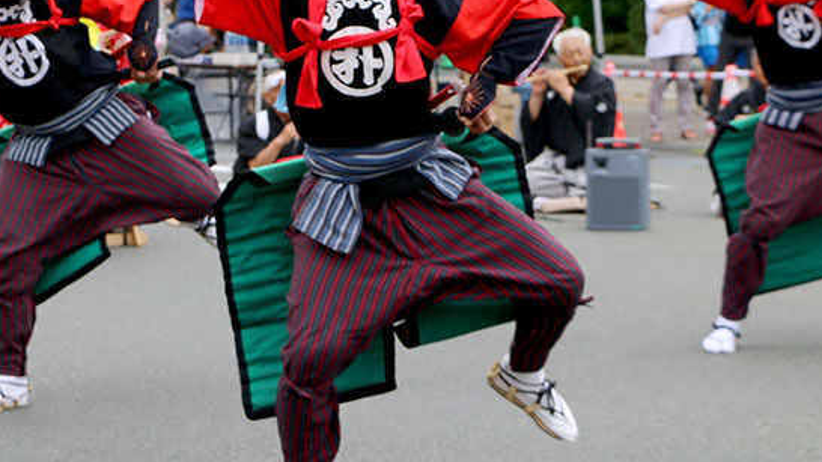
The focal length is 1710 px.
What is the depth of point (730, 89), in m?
14.016
